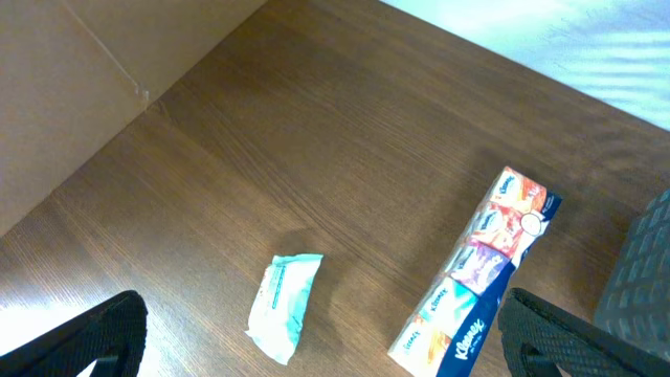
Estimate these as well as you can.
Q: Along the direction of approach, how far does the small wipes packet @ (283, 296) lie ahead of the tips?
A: 0.225 m
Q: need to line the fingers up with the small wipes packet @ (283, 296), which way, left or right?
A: left
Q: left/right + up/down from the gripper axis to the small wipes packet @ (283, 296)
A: left 0.060 m and down 0.210 m
